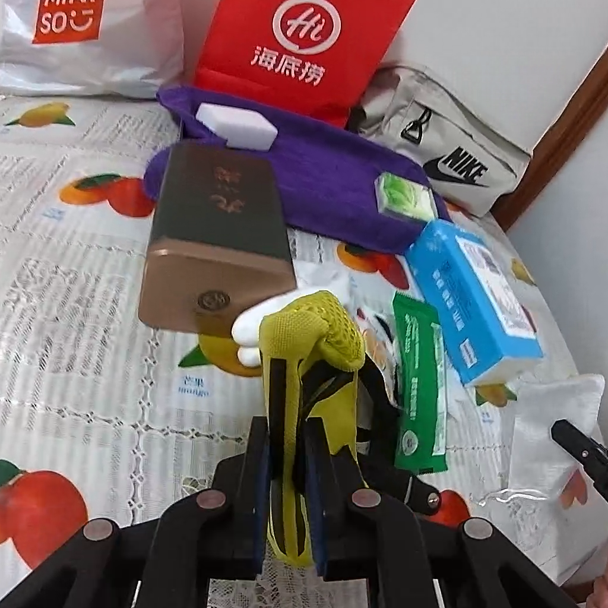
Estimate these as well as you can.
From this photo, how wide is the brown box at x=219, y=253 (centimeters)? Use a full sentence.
The real-world width of the brown box at x=219, y=253 is close to 7 centimetres.

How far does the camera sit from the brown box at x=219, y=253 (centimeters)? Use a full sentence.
The brown box at x=219, y=253 lies at roughly 18 centimetres from the camera.

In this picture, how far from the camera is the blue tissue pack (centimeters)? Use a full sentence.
The distance between the camera and the blue tissue pack comes out to 26 centimetres.

